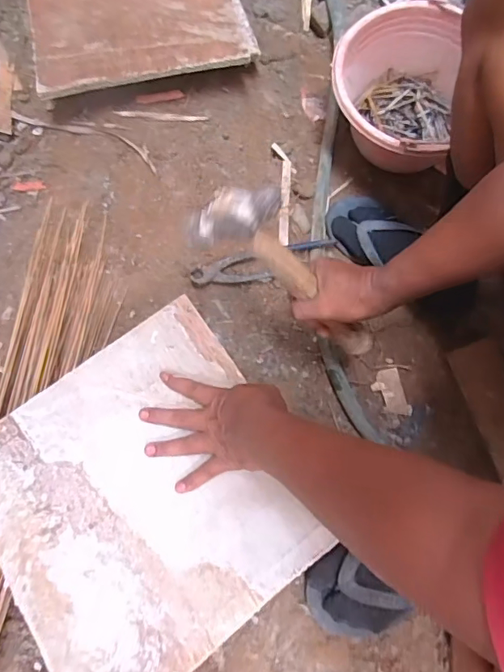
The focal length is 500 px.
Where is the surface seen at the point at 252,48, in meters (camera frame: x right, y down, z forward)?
(0.003, -0.479, 0.761)

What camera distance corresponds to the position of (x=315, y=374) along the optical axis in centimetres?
75.2

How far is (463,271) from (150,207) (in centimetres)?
48.9

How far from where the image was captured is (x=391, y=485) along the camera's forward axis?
0.34 m

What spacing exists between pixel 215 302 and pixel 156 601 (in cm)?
37.2

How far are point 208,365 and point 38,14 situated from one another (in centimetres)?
60.5

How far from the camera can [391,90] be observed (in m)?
0.79

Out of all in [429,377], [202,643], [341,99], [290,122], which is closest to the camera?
[202,643]

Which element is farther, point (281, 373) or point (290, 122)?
point (290, 122)

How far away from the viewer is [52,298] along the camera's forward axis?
722 millimetres

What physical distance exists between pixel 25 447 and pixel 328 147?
631mm

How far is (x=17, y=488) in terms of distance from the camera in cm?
58.9

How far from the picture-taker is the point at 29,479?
59.1 cm

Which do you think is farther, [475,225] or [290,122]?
[290,122]

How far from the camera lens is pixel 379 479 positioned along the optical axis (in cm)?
35.1

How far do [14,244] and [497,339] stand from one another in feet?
2.39

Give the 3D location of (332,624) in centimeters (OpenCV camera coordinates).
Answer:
(10.2, 33.7, 67.1)

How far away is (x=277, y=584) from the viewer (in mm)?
546

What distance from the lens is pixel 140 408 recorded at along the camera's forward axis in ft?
1.96

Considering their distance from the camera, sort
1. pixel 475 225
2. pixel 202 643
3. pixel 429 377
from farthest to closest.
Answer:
pixel 429 377 > pixel 202 643 > pixel 475 225

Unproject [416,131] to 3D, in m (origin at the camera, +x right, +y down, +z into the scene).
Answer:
(0.285, -0.359, 0.806)

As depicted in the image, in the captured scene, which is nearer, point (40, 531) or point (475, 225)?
point (475, 225)

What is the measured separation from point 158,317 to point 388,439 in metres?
0.36
